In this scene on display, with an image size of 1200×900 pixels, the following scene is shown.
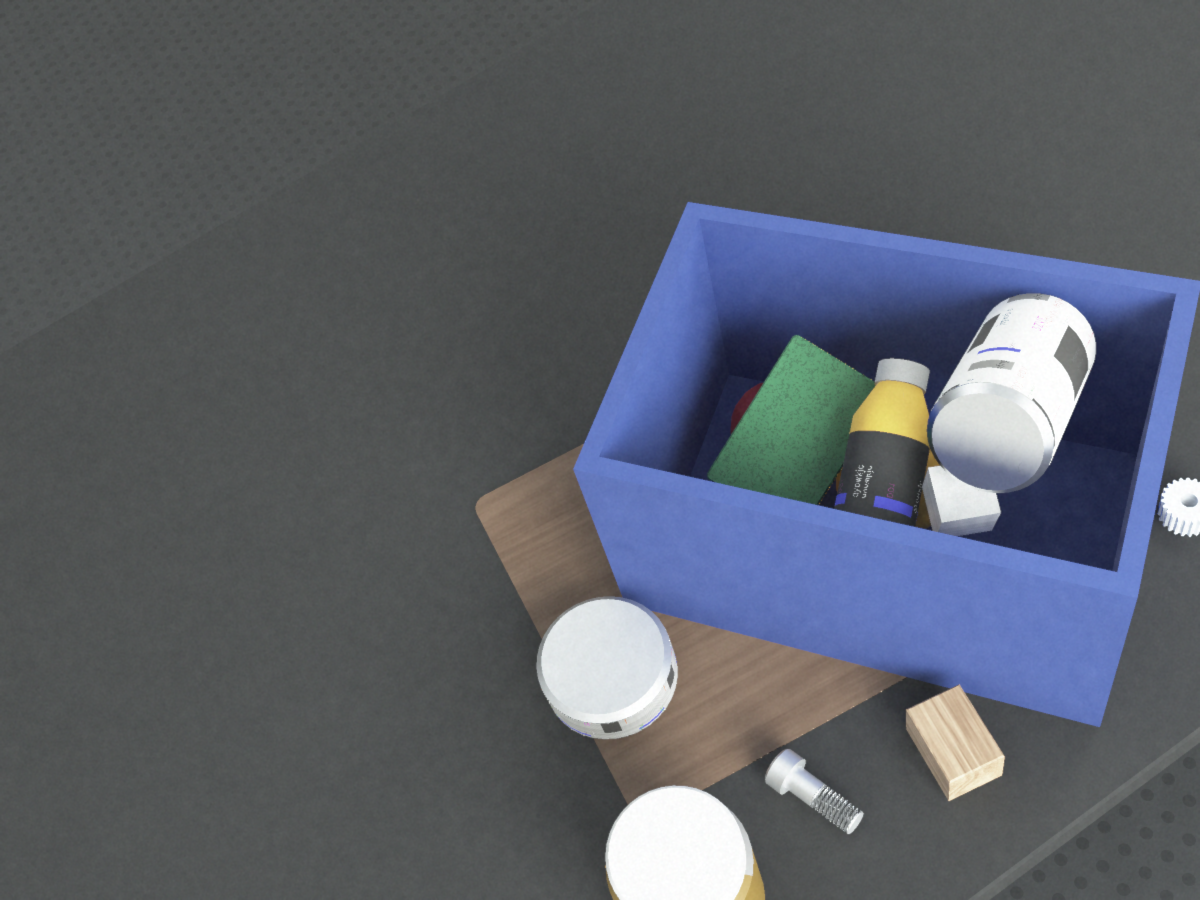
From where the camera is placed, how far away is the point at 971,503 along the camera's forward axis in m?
0.778

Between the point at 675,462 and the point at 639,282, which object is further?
the point at 639,282

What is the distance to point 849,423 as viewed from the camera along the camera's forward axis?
0.858m

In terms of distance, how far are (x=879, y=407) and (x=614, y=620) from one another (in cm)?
21.2

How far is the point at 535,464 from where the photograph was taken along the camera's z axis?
1.004 meters

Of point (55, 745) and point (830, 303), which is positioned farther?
point (55, 745)

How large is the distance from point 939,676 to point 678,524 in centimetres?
19.1

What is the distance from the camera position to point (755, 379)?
1.002 meters

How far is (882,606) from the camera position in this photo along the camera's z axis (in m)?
0.797

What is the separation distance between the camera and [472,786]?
883 mm

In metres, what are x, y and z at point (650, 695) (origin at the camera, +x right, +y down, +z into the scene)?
(0.031, 0.148, 0.857)

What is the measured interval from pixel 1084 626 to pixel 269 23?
88.55 inches

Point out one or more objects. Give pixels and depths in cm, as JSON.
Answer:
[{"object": "bolt", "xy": [811, 790], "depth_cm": 82.2}, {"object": "can", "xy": [1012, 394], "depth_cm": 72.1}]

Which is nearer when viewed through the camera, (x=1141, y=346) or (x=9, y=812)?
(x=1141, y=346)

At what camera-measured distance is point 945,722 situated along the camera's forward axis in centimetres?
81.6

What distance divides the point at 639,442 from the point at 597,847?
24.3cm

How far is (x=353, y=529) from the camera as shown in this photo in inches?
39.49

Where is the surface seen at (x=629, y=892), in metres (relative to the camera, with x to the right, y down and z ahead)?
(0.015, 0.229, 0.734)
